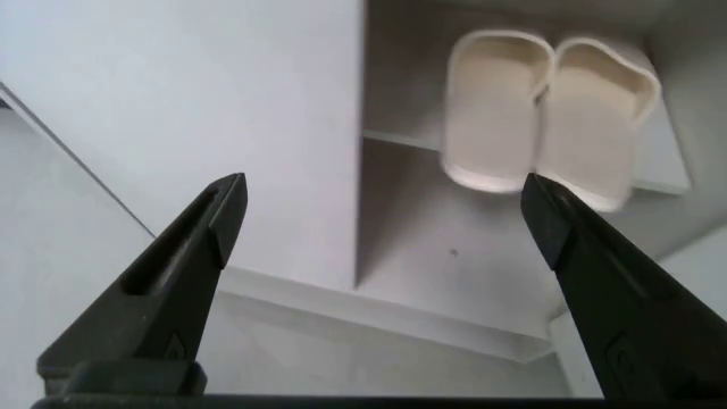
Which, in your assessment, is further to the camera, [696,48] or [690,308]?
[696,48]

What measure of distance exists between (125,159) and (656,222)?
1.448 ft

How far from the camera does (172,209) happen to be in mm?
366

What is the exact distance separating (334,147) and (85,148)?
0.217 meters

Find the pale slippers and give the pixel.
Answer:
[550,108]

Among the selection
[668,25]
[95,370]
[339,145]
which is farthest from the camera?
[668,25]

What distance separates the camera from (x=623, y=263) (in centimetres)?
8.2

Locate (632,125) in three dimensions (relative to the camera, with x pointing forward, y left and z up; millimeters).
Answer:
(289, -214, 61)

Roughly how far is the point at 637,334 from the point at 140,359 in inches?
3.64

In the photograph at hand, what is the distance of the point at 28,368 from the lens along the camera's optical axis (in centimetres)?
53.3

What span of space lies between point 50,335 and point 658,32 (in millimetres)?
859

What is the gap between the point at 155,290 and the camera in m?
0.078

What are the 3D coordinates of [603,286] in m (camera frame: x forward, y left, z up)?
(0.084, -0.056, -0.019)

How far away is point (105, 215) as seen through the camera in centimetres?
65.6

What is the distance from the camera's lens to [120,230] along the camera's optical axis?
63.8 cm

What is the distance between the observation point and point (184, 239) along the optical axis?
9.1cm

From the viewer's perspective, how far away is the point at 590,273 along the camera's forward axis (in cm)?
8.9

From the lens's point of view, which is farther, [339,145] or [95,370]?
[339,145]
